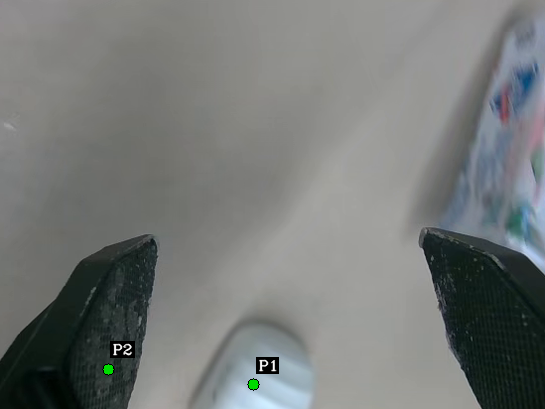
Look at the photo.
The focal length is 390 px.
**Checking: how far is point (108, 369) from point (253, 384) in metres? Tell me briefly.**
The distance of point (108, 369) from point (253, 384) is about 0.112 m.

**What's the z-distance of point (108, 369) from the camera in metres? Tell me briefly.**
Point (108, 369) sits 0.066 m from the camera.

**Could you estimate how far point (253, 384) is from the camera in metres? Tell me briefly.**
The estimated depth of point (253, 384) from the camera is 0.165 m.

